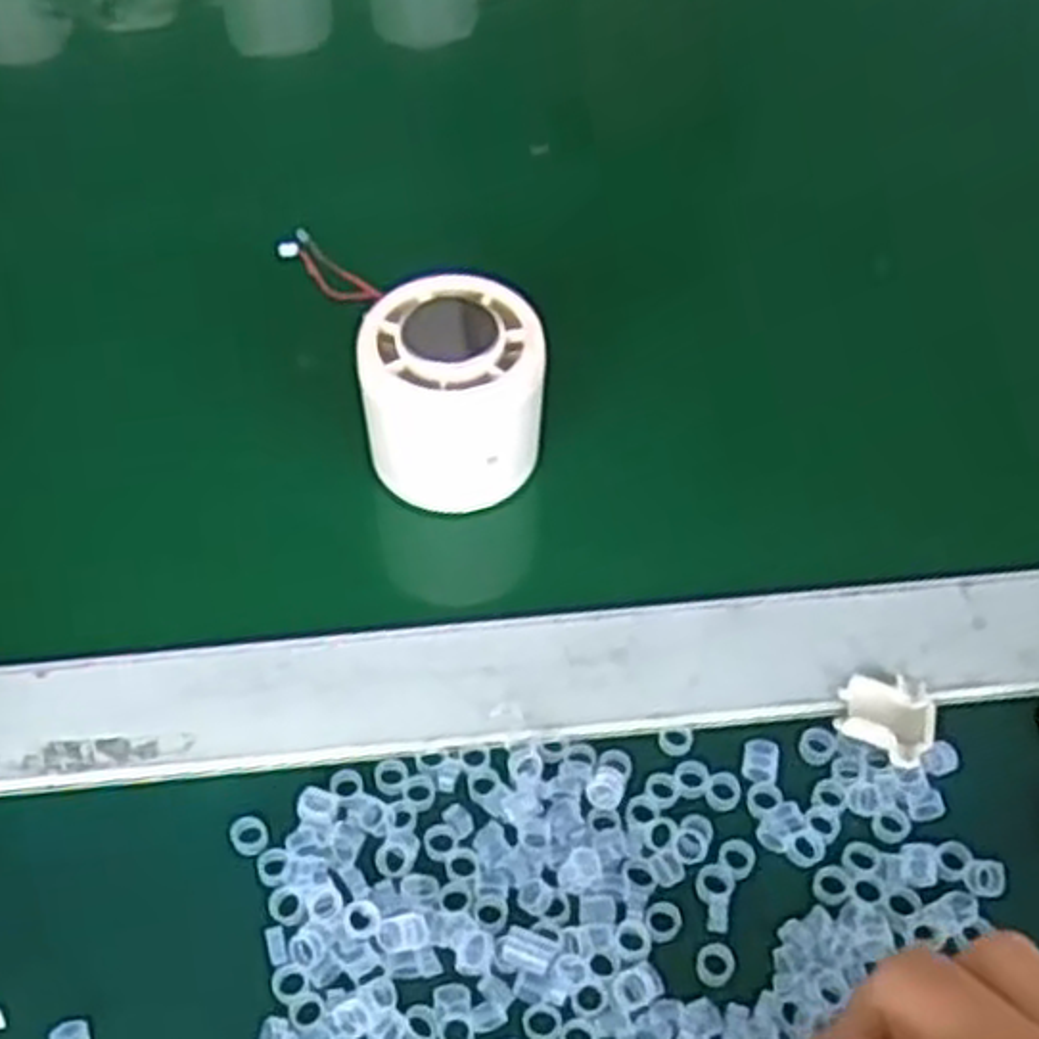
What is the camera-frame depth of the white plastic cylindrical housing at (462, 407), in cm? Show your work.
Opposite edges: (449, 273), (449, 514)
Actual size across the view ≈ 7.5 cm
Size in pixels = 514 - 273 = 241 px
Focal length ≈ 1320 px
Depth = focal length × actual size / size in pixels = 1320 × 7.5 / 241 = 41.1 cm
